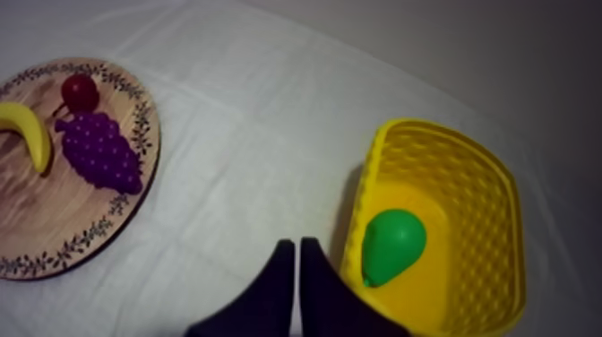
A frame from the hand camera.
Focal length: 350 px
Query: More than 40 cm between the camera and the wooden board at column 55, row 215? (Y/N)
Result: N.
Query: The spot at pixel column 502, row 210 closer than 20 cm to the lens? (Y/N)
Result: N.
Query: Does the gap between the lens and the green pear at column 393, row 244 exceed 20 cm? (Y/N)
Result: Y.
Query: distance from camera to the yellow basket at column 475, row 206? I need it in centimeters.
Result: From where the picture was taken, the yellow basket at column 475, row 206 is about 37.4 cm away.
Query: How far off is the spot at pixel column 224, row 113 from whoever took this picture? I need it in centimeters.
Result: The spot at pixel column 224, row 113 appears at a camera distance of 40.4 cm.
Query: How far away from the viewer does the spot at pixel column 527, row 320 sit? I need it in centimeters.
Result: Along the camera's viewing axis, the spot at pixel column 527, row 320 is 35.4 cm out.
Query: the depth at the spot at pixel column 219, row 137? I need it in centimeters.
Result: Looking through the camera, the spot at pixel column 219, row 137 is about 38.5 cm away.
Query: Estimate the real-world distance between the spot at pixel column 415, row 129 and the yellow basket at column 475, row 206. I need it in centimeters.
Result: The Euclidean distance from the spot at pixel column 415, row 129 to the yellow basket at column 475, row 206 measures 12.6 cm.
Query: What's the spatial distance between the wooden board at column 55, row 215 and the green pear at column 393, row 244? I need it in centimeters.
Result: Measured in 3D, the distance from the wooden board at column 55, row 215 to the green pear at column 393, row 244 is 33.8 cm.
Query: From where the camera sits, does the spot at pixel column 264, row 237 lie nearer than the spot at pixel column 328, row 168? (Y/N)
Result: Y.
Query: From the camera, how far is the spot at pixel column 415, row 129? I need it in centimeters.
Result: The spot at pixel column 415, row 129 lies at roughly 33.9 cm from the camera.
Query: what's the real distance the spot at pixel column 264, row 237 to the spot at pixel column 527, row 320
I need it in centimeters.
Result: Measured point to point, the spot at pixel column 264, row 237 and the spot at pixel column 527, row 320 are 34.7 cm apart.
